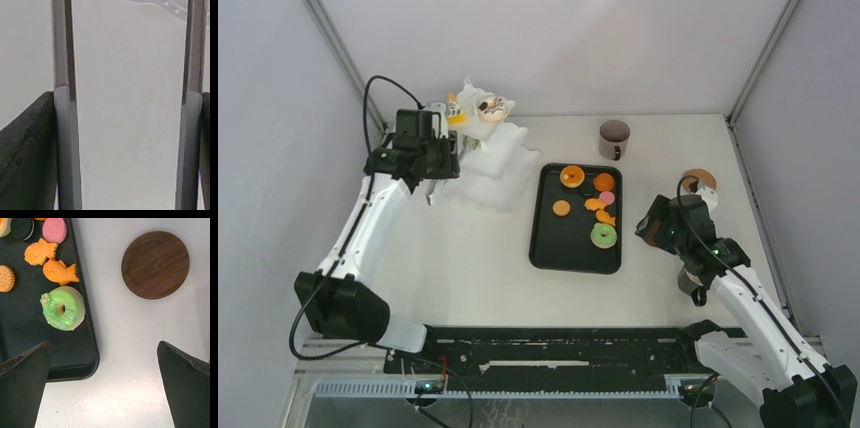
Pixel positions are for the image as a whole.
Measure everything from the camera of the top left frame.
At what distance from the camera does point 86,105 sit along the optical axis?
384mm

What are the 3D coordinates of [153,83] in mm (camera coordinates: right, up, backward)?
(40, 18, -379)

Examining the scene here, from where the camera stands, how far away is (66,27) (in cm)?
37.3

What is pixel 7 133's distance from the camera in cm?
11.1

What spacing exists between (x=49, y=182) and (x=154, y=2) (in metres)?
0.25

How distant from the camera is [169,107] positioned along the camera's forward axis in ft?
1.25

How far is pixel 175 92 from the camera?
1.245 feet

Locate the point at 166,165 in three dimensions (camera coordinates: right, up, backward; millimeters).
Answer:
(51, -49, -391)

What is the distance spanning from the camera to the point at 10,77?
38.2 centimetres

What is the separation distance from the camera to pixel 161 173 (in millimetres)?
393

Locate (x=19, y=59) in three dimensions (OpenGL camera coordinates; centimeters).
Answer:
(-6.8, 3.7, -37.9)

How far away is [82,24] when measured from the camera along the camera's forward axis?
371mm

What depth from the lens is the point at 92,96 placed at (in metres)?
0.38
